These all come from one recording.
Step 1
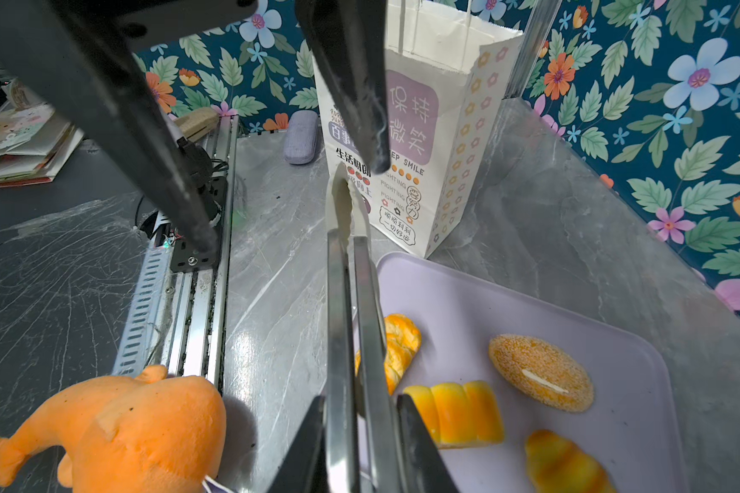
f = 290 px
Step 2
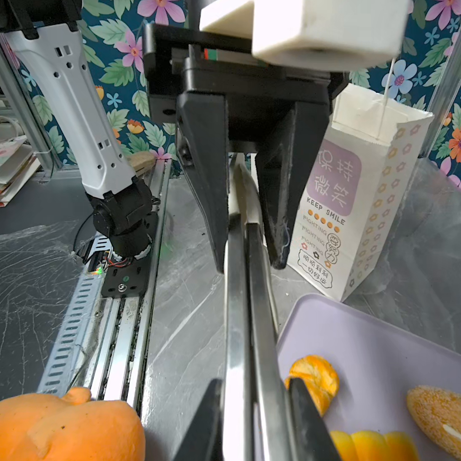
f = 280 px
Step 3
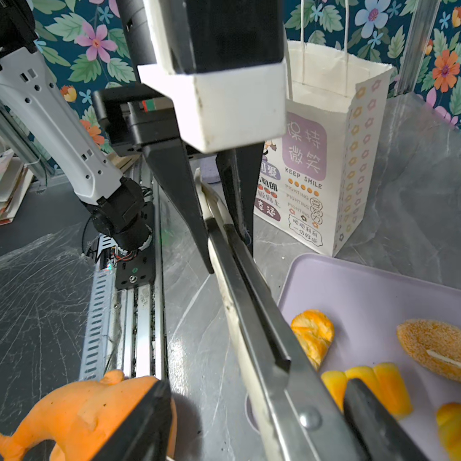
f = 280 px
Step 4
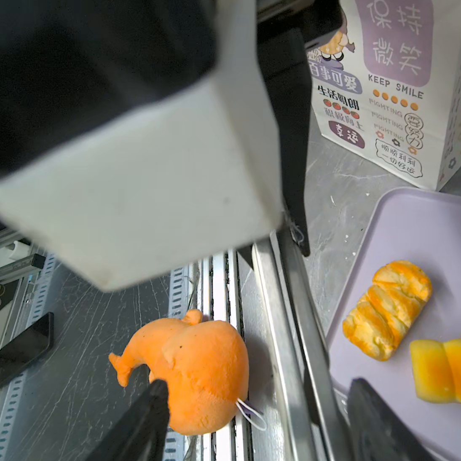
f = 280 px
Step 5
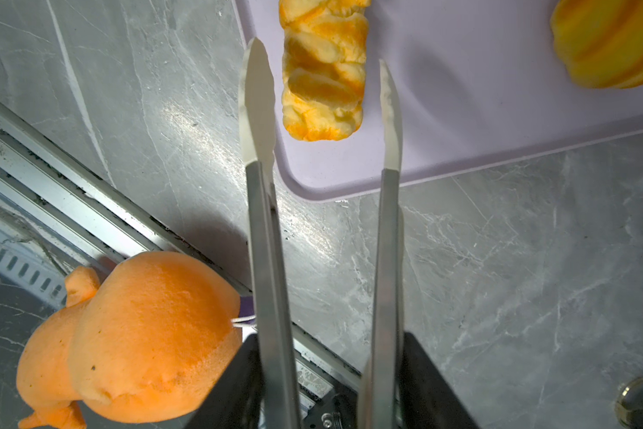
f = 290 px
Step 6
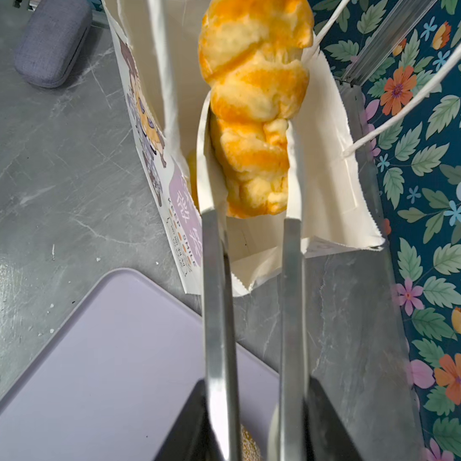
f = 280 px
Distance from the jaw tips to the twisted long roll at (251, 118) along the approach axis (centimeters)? 6.0
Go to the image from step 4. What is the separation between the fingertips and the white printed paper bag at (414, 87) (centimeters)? 29.9
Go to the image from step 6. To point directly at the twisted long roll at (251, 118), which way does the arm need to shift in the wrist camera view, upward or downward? up
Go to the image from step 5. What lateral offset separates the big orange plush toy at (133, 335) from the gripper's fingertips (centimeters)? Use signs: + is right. -12.8
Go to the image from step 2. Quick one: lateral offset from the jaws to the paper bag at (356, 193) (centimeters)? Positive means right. +12.4
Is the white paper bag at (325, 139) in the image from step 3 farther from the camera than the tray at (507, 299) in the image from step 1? nope
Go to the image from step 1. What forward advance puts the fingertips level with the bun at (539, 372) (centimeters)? 15.8
